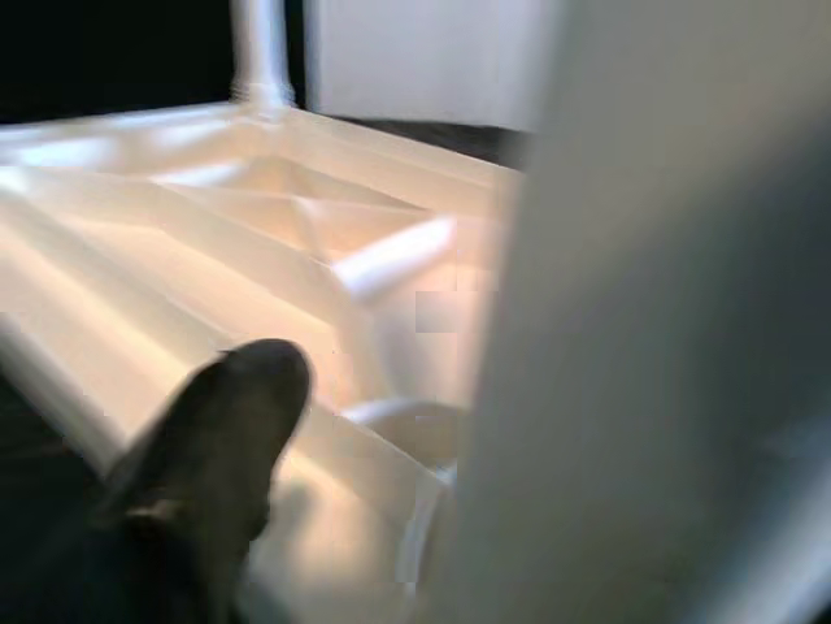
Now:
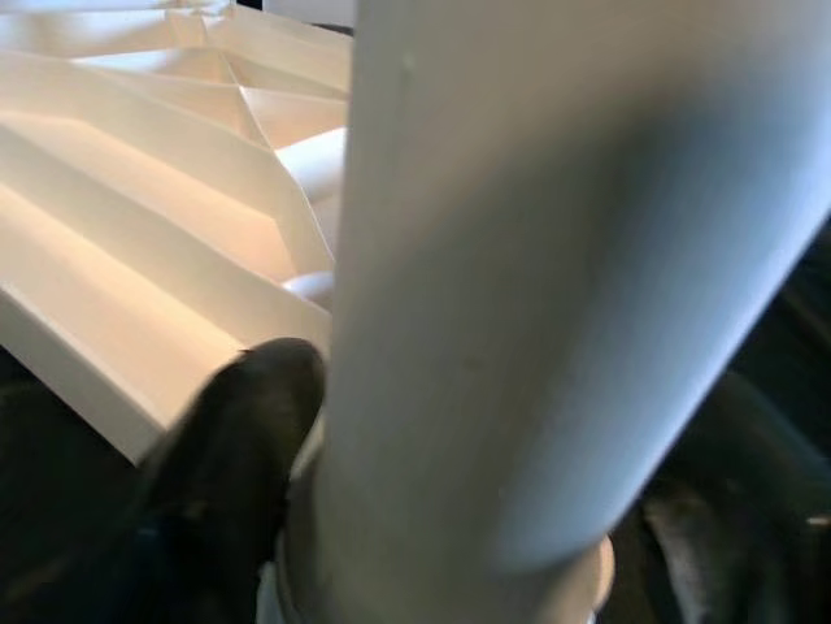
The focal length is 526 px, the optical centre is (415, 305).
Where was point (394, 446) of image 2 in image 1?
out of view
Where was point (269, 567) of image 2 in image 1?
out of view
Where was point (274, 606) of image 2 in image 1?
out of view
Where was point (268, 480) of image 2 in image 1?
out of view
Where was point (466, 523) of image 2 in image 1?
out of view
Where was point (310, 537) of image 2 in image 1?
out of view
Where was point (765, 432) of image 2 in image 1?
out of view
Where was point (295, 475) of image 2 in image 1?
out of view
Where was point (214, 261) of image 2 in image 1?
hidden
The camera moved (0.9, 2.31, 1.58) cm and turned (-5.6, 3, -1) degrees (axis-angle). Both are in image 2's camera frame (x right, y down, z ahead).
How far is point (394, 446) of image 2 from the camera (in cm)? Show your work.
Match in image 1: out of view, so can't triangulate
Depth by eye ≈ 5.5 cm
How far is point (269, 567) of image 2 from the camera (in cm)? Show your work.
Match in image 1: out of view, so can't triangulate
Depth by eye ≈ 6.4 cm
